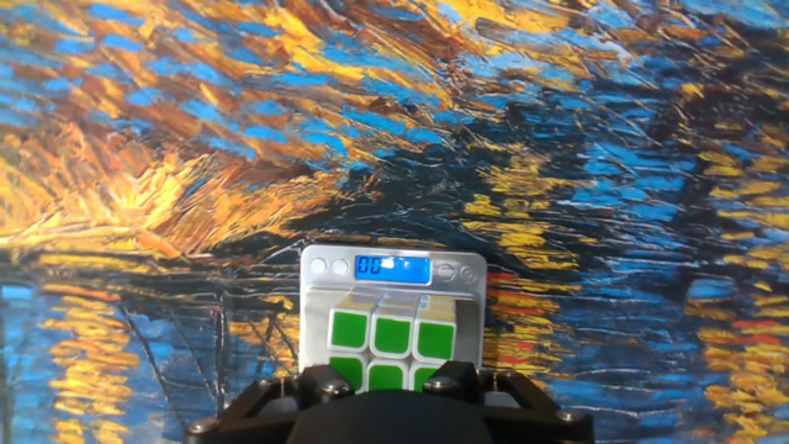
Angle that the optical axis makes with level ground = 81°
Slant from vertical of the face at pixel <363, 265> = 87°
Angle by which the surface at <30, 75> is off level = 0°
